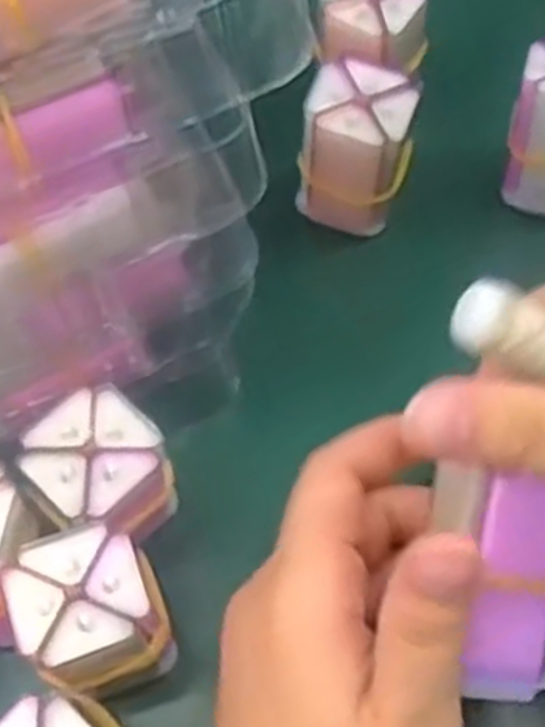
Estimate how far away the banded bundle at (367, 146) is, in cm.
35.7
